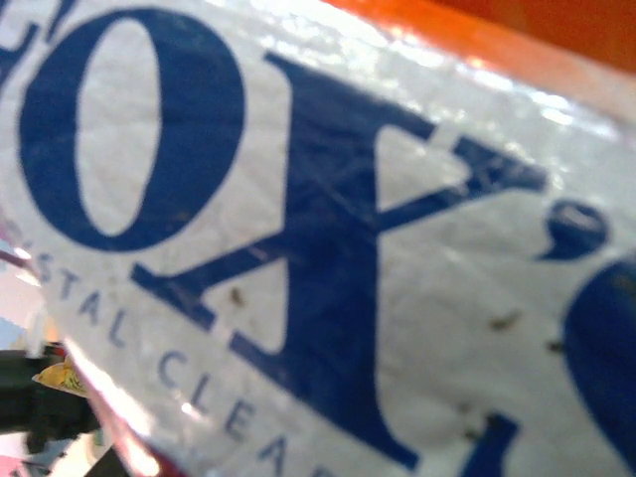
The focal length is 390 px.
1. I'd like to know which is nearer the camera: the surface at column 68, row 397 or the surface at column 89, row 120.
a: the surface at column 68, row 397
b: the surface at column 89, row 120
b
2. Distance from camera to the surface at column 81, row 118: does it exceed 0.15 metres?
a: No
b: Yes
a
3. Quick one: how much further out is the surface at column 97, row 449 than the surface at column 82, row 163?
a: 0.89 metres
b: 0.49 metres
b
